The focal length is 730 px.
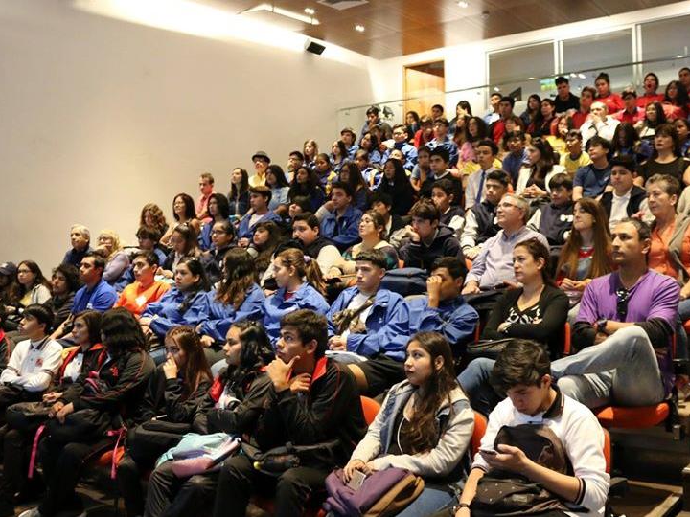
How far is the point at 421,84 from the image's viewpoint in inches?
506

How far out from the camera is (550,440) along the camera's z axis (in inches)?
95.5

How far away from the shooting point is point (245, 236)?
7500 millimetres

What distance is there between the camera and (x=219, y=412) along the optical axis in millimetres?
3481

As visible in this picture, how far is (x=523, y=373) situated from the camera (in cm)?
244

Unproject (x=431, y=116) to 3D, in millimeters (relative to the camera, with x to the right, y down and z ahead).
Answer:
(1193, -1955, 9947)

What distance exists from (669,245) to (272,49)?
27.8 ft

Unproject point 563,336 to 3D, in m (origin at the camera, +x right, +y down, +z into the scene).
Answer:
(1.07, 0.38, 3.53)

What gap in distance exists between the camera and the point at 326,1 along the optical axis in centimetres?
997

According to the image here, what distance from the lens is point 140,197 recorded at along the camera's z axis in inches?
375

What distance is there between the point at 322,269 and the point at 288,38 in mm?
6928

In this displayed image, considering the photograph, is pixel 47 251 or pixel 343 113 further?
pixel 343 113

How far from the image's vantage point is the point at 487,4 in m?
10.1

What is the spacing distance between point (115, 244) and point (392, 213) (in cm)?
278

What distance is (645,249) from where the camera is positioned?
3471 mm

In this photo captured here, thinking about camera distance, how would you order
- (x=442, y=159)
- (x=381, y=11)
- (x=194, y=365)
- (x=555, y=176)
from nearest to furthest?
(x=194, y=365)
(x=555, y=176)
(x=442, y=159)
(x=381, y=11)

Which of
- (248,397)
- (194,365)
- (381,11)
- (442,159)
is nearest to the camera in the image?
(248,397)

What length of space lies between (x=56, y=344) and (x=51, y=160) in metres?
4.33

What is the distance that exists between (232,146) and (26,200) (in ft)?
10.5

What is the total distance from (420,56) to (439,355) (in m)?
10.5

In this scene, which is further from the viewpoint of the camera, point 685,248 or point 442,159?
point 442,159

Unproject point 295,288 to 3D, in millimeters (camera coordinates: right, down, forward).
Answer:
(-320, 196, 4733)

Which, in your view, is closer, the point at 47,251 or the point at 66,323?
the point at 66,323
